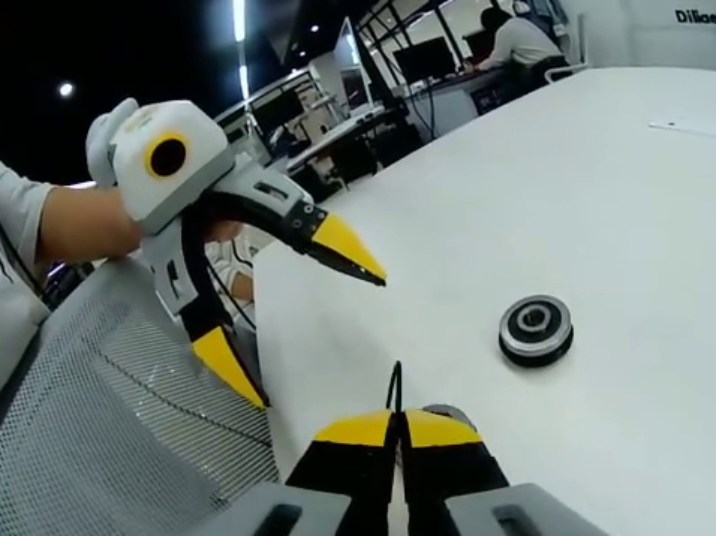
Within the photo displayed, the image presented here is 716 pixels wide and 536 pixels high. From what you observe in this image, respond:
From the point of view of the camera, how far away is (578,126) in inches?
14.53

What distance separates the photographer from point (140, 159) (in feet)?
0.439

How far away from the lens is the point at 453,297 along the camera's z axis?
0.761ft

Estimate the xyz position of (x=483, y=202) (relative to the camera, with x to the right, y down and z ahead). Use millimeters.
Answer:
(136, -72, 324)

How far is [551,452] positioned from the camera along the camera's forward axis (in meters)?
0.107

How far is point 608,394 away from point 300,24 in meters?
0.864

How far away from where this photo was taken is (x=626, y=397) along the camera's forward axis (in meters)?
0.102

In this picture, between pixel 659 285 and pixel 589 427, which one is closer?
pixel 589 427

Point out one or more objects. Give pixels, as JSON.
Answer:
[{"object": "thin black rubber ring", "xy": [393, 382]}, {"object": "wheel", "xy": [456, 415]}]

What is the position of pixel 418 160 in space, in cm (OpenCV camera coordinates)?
(11.4, -20.6, 57.8)

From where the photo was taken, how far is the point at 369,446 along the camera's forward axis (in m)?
0.078

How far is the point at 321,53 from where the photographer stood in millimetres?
4436

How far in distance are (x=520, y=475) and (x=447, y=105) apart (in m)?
2.228

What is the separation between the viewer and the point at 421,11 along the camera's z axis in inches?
123.32

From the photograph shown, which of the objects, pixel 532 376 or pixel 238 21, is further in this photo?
pixel 238 21

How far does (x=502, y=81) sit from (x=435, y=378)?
212.8cm

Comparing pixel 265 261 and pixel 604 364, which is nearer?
pixel 604 364

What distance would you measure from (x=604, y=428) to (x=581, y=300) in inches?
3.49
